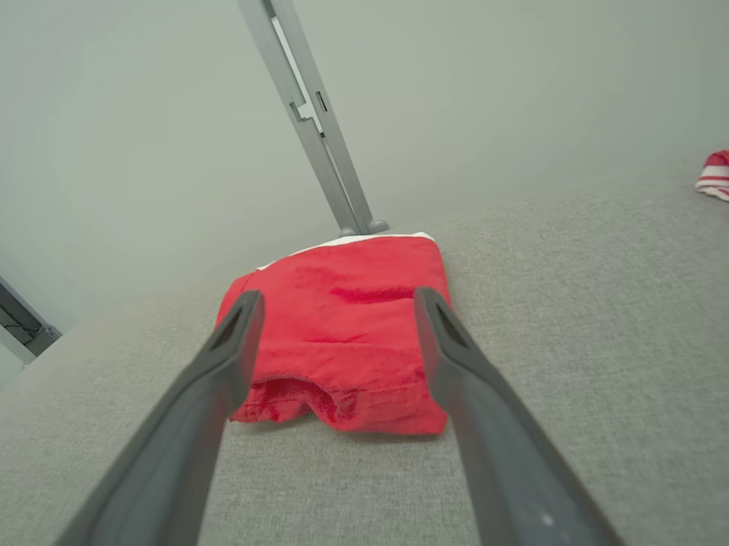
camera distance pixel (37, 387) minus the garment at (345, 340) (metres): 0.199
camera distance pixel (292, 103) minus pixel (640, 251) (metres): 0.390
camera distance pixel (194, 33) minus pixel (557, 292) (metres): 0.341
camera distance pixel (279, 340) minus pixel (433, 463) (metres): 0.038
point-to-point distance pixel (640, 251)–the garment at (345, 340) (metres): 0.208
range pixel (194, 33) to pixel (37, 387) (metres): 0.594
